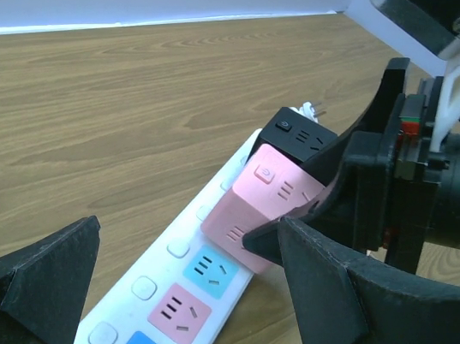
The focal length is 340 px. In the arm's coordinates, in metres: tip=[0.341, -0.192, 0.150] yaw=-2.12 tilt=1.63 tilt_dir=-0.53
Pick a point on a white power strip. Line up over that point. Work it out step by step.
White power strip: at (149, 334)
Spot straight below the gripper: (163, 315)
Gap right in the image ≈ -0.007 m
Gap up in the image ≈ -0.013 m
Image right, in the arm's axes = (cos(yaw), sin(yaw)) = (cos(-2.12), sin(-2.12)) = (-0.522, -0.853)
Image up, in the arm's axes = (-sin(yaw), cos(yaw)) = (0.853, -0.522)
Move = gap right × image right + gap up × image up = -0.007 × (-0.522, -0.853) + (-0.013) × (0.853, -0.522) = (-0.007, 0.013) m
New position = tip + move = (0.341, -0.192) + (-0.007, 0.013) = (0.334, -0.179) m
Length of the move = √((-0.007)² + 0.013²) = 0.015 m
Already lined up (within 0.02 m)? 0.015 < 0.02, so yes
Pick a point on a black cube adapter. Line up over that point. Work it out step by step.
Black cube adapter: at (294, 134)
Spot straight below the gripper: (163, 315)
Gap right in the image ≈ 0.095 m
Gap up in the image ≈ 0.136 m
Image right, in the arm's axes = (cos(yaw), sin(yaw)) = (cos(-2.12), sin(-2.12)) = (-0.522, -0.853)
Image up, in the arm's axes = (-sin(yaw), cos(yaw)) = (0.853, -0.522)
Move = gap right × image right + gap up × image up = 0.095 × (-0.522, -0.853) + 0.136 × (0.853, -0.522) = (0.066, -0.152) m
New position = tip + move = (0.341, -0.192) + (0.066, -0.152) = (0.407, -0.344) m
Length of the move = √(0.066² + (-0.152)²) = 0.166 m
Already lined up (within 0.02 m)? 0.166 ≥ 0.02, so no
